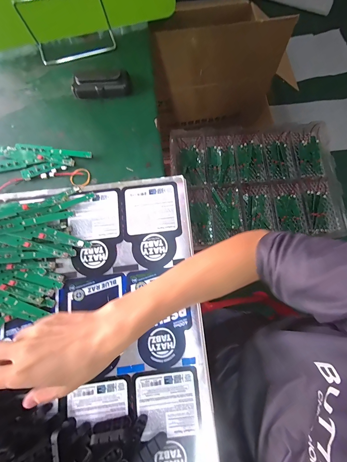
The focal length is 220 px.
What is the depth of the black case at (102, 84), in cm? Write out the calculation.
Opposite edges: (71, 86), (131, 83)
Actual size: about 11.4 cm
Apparent size = sqrt((131 - 71)^2 + (86 - 83)^2) = 60 px
Distance from the camera = focal length * actual size / apparent size = 220 * 11.4 / 60 = 41.8 cm
